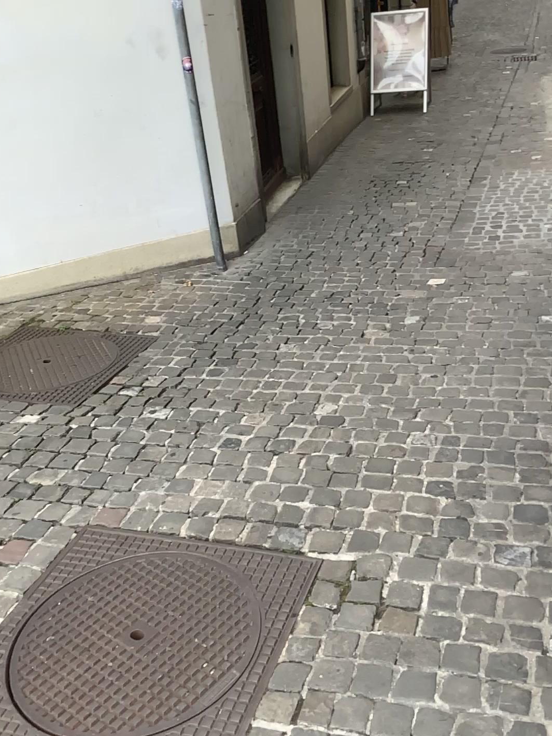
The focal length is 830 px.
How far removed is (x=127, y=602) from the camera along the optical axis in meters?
2.32

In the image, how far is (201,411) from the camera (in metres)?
3.33

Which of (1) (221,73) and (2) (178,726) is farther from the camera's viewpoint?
(1) (221,73)

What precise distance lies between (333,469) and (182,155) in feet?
9.06

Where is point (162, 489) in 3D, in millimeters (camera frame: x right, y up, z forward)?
(-384, -413, 2819)

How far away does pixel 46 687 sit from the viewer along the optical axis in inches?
81.1

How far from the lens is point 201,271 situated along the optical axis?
197 inches

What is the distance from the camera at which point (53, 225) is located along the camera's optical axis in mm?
4781

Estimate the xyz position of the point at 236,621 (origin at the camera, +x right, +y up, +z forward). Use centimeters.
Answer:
(-10, -67, 220)

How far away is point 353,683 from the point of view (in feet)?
6.37

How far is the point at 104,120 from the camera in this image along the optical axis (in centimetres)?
466

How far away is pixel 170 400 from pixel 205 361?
400mm

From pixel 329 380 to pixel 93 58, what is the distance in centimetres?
237

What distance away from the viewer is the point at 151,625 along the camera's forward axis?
7.29 ft

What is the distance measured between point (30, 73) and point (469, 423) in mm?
3023

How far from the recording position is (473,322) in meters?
3.92

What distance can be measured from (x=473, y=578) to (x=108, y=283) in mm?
3297

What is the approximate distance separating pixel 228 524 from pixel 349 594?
510 millimetres

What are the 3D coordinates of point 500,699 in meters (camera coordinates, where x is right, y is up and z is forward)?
(0.50, -0.74, 1.85)
